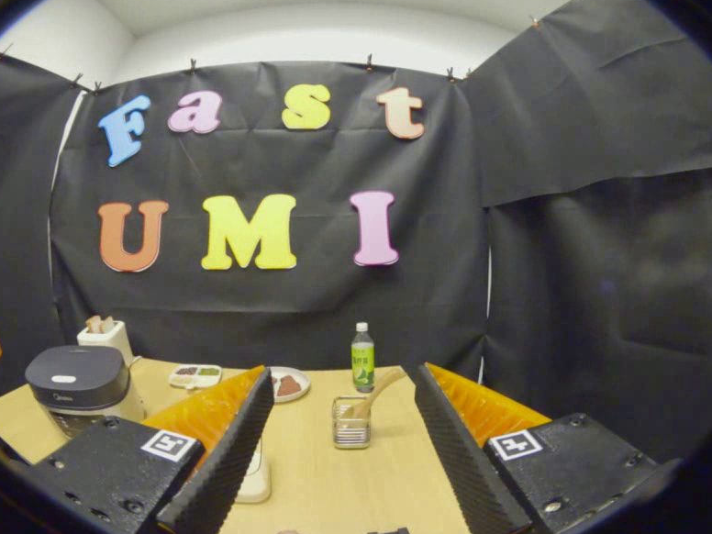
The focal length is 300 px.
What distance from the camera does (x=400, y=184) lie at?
1.125 meters

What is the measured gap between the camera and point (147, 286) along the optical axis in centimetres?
92.8

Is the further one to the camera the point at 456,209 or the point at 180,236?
the point at 456,209

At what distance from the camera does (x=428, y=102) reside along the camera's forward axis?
1.169m

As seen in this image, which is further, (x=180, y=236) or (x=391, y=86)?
(x=391, y=86)

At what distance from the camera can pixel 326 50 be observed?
44.87 inches

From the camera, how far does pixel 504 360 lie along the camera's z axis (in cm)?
100.0

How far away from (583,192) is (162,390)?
1388 mm

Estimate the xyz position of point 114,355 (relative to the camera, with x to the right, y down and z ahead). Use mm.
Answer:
(-513, 224, 445)

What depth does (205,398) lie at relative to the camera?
0.104 meters

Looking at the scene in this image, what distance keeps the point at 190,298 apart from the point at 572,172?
1.392 meters

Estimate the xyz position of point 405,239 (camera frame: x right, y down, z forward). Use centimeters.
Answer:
(19.1, -11.8, 112.3)

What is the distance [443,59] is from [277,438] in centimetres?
202.9

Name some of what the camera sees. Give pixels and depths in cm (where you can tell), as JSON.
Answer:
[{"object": "wire chopstick holder", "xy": [349, 424]}, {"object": "wooden spoon", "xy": [378, 389], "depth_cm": 52.1}, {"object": "dark-lidded rice cooker", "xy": [76, 386]}]

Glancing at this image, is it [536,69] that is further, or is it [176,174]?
[176,174]

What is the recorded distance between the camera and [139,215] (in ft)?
3.027

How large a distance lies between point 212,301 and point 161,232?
1.222ft

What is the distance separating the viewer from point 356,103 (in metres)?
1.141
